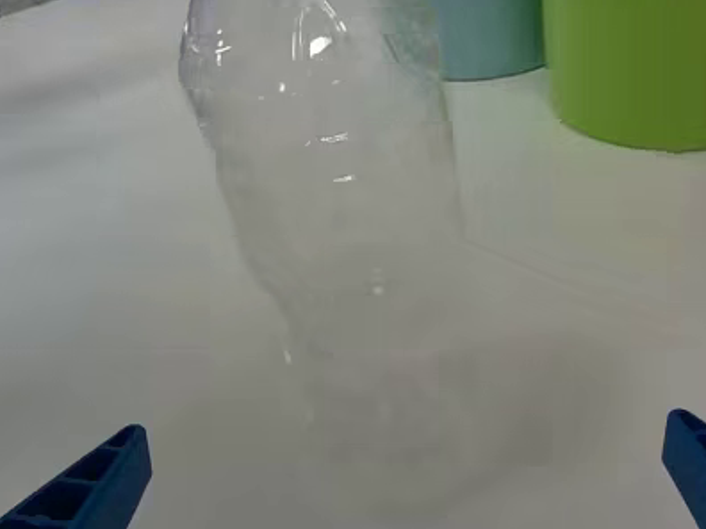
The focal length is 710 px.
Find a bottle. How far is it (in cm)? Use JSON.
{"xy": [321, 105], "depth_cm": 14.4}
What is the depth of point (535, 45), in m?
0.480
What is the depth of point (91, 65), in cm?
62.6
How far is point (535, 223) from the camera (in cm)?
35.0
